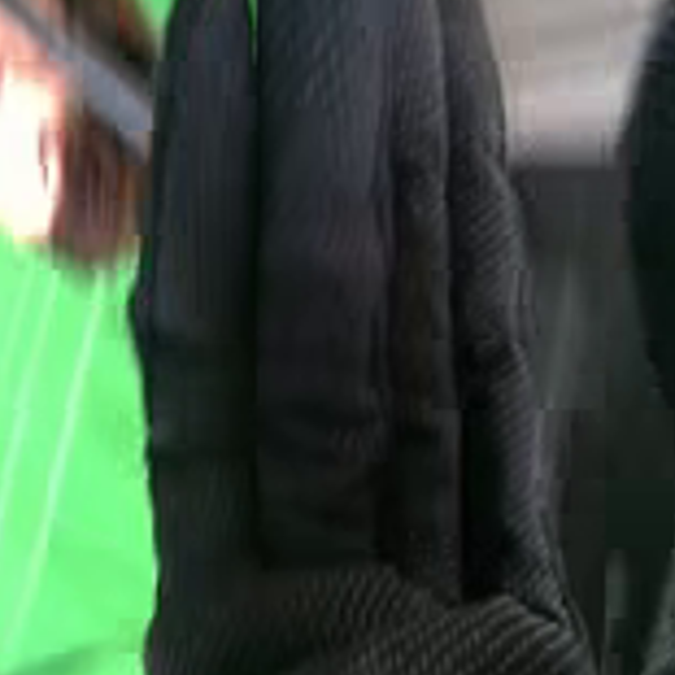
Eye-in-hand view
The segment joining the surface at (28, 346) and the surface at (63, 394) has a length of 9cm.
The distance from the camera to the surface at (28, 346) is 99cm.
As far as I can tell, the surface at (76, 598) is 108cm from the camera.
Seen from the camera, the surface at (41, 507) lies at a depth of 102cm.
